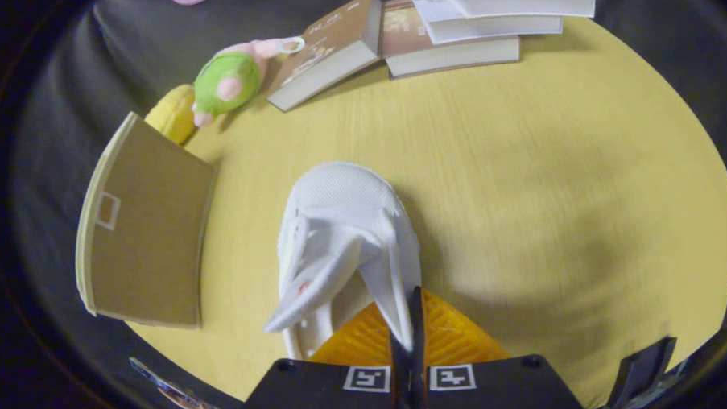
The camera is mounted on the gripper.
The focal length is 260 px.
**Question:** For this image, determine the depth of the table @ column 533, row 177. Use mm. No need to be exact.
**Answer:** 183 millimetres

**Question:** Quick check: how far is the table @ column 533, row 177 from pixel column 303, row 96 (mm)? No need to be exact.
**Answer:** 299 millimetres

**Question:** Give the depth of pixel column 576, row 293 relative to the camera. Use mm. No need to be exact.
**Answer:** 136 millimetres

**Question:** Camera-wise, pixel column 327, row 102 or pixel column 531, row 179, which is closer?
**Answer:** Pixel column 531, row 179

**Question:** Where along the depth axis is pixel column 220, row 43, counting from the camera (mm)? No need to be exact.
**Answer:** 608 millimetres

